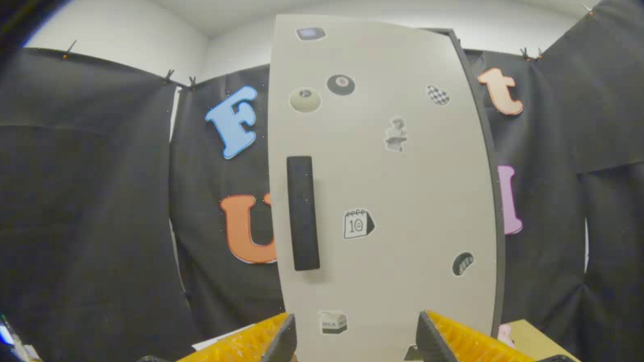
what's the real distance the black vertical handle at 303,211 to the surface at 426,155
188 mm.
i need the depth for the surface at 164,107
1115 mm.
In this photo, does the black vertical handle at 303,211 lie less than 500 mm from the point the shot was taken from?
Yes.
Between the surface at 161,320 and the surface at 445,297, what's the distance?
1062 mm.
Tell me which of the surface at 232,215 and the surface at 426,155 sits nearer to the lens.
The surface at 426,155.
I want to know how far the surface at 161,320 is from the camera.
793 mm.
